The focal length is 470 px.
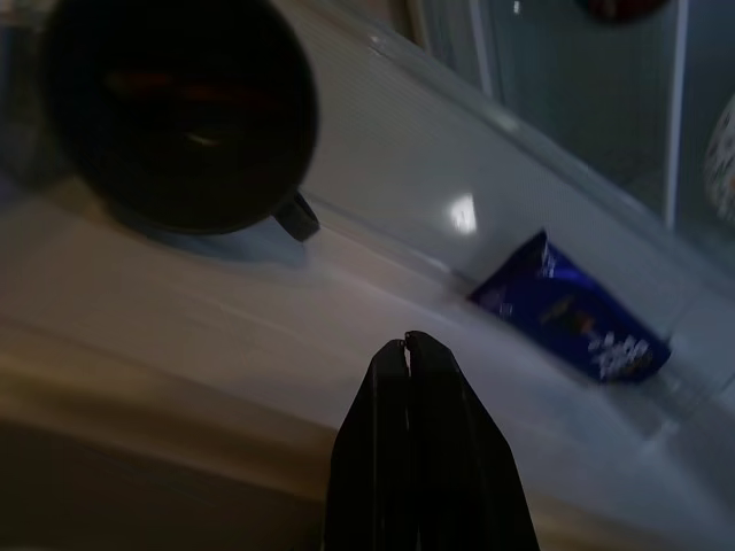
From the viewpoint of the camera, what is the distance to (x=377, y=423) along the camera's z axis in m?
0.072

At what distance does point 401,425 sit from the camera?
0.073 meters

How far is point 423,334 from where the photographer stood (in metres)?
0.101

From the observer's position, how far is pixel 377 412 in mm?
74

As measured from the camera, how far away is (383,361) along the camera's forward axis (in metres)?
0.087

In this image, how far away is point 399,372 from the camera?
0.276 ft
